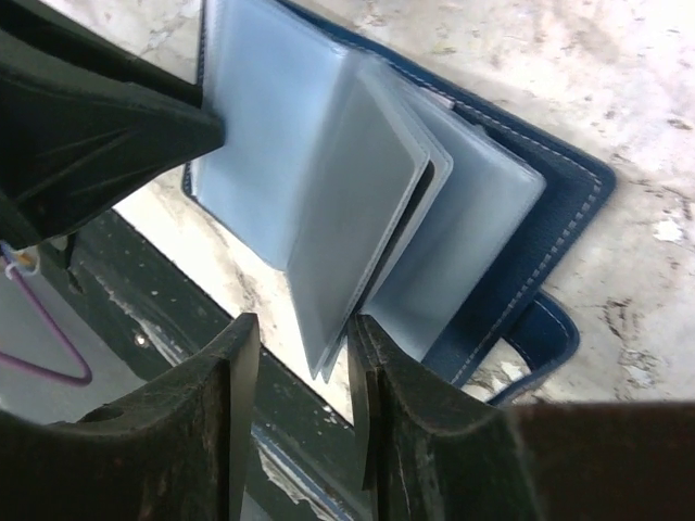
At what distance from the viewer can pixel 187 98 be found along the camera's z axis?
186 millimetres

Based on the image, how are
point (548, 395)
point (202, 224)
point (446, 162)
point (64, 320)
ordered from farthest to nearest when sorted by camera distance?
point (64, 320) → point (202, 224) → point (548, 395) → point (446, 162)

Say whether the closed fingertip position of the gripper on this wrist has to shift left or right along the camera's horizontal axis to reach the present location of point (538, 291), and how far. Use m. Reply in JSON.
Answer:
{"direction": "right", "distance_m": 0.072}

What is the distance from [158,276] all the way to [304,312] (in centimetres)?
14.7

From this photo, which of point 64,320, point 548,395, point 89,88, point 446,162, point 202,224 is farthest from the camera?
point 64,320

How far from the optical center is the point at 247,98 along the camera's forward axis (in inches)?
6.79

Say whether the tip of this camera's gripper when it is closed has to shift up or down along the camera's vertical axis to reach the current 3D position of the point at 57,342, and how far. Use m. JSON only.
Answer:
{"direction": "down", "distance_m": 0.055}

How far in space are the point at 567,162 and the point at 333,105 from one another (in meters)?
0.072

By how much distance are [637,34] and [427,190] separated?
6.2 centimetres

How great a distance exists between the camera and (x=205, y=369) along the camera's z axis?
0.094 meters

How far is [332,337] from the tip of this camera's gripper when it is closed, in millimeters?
11

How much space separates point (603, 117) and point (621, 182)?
18 millimetres

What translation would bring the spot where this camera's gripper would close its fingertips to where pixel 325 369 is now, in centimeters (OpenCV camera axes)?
(0.6, 1.9, 1.5)

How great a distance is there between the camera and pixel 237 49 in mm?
167

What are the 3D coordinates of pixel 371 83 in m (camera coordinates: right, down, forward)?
(0.007, -0.053, 0.140)

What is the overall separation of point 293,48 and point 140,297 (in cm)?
21.0

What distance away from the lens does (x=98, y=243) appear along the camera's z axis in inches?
12.08

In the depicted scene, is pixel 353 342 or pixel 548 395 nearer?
pixel 353 342

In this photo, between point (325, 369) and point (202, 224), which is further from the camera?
point (202, 224)

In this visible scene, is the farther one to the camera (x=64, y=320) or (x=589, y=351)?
(x=64, y=320)

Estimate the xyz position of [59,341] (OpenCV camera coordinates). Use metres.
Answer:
(-0.260, 0.073, 0.409)

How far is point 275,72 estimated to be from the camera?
16.1 cm

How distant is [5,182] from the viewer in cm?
13.8

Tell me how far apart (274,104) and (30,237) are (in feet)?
0.312

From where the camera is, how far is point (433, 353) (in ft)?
0.563

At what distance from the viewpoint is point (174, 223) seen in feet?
0.821

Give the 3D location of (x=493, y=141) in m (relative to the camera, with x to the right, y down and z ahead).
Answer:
(0.041, -0.034, 0.136)
